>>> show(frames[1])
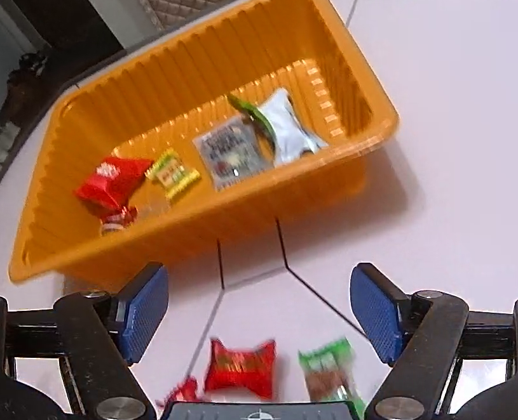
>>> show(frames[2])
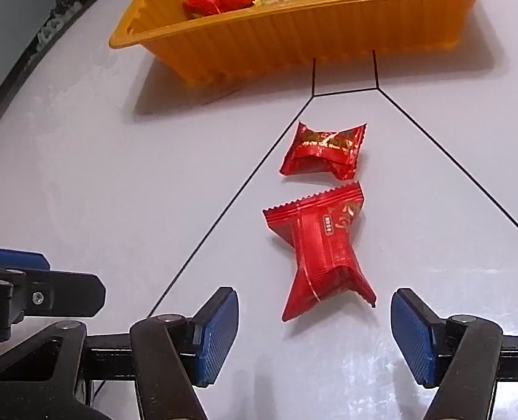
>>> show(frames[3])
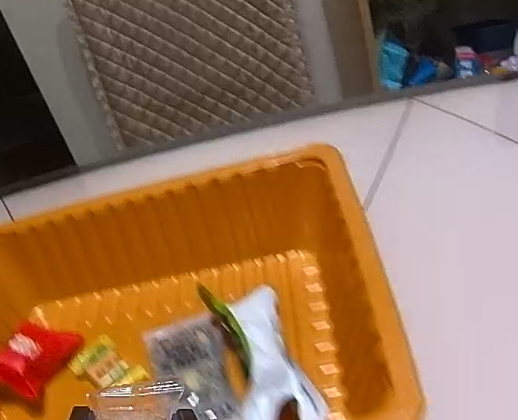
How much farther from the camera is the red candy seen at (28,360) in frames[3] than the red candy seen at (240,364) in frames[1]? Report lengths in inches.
2.8
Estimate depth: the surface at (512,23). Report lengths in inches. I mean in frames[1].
13.1
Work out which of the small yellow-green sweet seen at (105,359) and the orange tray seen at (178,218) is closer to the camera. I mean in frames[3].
small yellow-green sweet
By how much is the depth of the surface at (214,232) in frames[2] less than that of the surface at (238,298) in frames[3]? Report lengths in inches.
3.8
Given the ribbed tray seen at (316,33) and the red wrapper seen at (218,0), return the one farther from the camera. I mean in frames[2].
red wrapper
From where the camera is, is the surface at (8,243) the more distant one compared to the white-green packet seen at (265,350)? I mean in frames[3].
yes
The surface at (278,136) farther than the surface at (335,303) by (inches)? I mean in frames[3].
7.9
